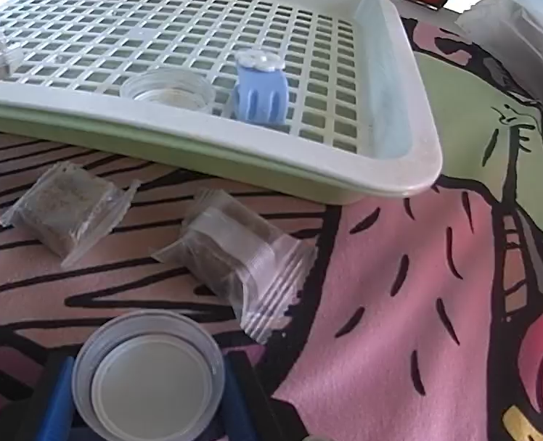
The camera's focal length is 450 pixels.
The estimated depth of the point at <163, 75> from the camera is 20.9 cm.
Relative to the camera, the point at <316, 248> sits at a depth of 16.8 cm.
Of the point at <378, 191> and the point at <414, 273>, the more distant from the viewpoint is the point at <414, 273>.
The real-world distance between the point at <378, 191> and the point at <305, 167> is approximately 2.6 cm.
